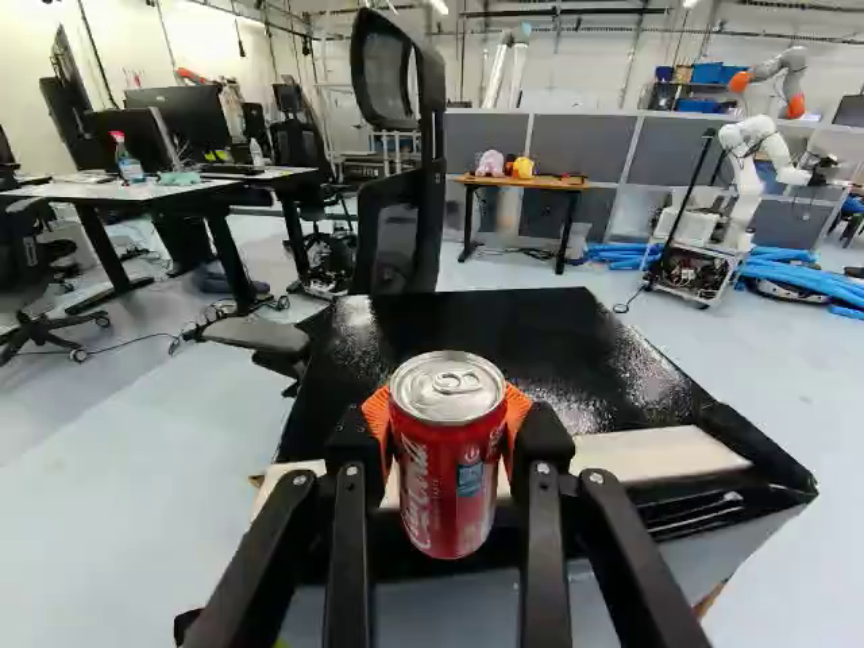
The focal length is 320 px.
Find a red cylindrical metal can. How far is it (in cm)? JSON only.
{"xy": [448, 405], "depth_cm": 14.7}
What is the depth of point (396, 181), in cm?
64.1
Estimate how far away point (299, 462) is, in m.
0.284
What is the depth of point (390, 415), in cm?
15.5
